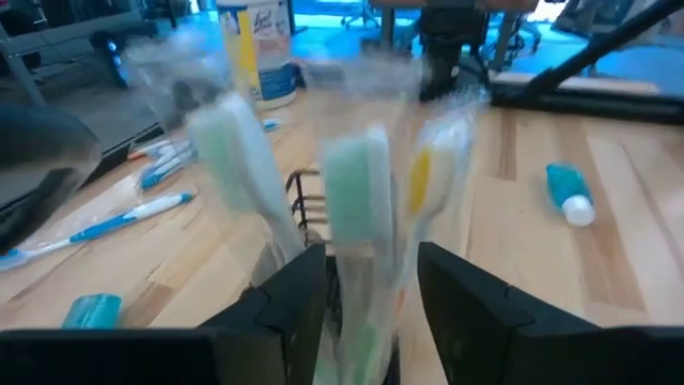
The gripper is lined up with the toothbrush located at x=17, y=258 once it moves 31.3 cm to the left and 10.7 cm down.
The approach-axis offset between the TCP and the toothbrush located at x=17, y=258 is 18.1 cm.
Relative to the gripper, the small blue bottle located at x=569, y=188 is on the right.
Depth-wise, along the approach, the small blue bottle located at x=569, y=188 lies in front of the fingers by 23.6 cm.
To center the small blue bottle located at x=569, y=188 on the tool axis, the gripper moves 21.8 cm to the right and 5.7 cm down.
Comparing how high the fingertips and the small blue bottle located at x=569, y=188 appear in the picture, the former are lower.
